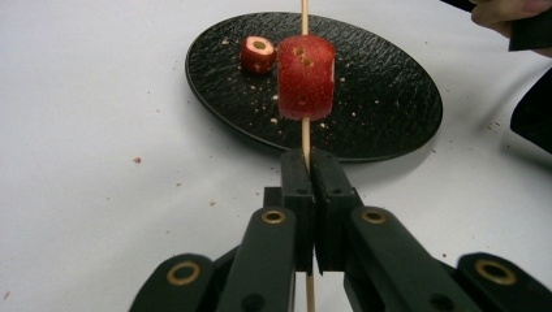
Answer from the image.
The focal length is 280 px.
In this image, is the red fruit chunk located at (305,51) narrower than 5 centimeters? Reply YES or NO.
YES
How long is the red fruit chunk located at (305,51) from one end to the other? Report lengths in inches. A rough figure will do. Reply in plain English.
Judging from the image, the red fruit chunk located at (305,51) is about 1 inch long.
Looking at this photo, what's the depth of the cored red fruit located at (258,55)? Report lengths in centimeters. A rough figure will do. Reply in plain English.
The z-distance from the camera to the cored red fruit located at (258,55) is 23 centimeters.
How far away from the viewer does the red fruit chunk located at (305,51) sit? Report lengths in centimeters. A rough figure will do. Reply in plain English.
The range from the camera to the red fruit chunk located at (305,51) is 9 centimeters.
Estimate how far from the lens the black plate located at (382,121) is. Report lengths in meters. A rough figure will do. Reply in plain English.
The black plate located at (382,121) has a depth from the camera of 0.21 meters.
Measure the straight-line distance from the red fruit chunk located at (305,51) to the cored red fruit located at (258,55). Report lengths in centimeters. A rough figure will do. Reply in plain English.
The 3D distance between the red fruit chunk located at (305,51) and the cored red fruit located at (258,55) comes to 14 centimeters.
